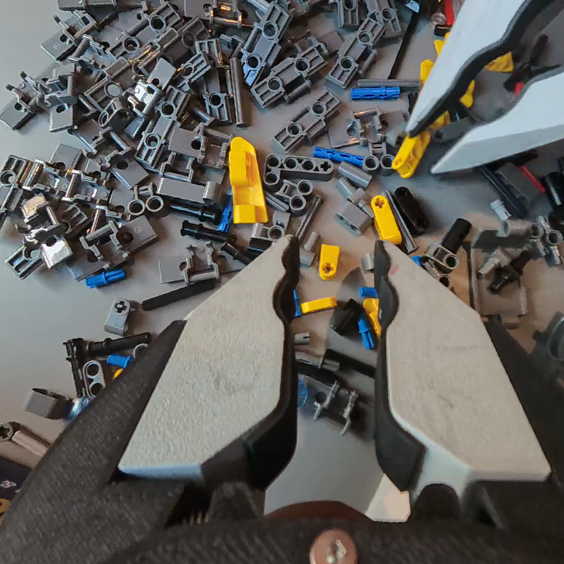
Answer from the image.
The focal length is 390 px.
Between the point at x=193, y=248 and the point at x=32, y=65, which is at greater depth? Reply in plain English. Farther: the point at x=32, y=65
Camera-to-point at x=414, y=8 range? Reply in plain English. Maybe 18.9 centimetres.
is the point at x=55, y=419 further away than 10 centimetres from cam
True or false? True.
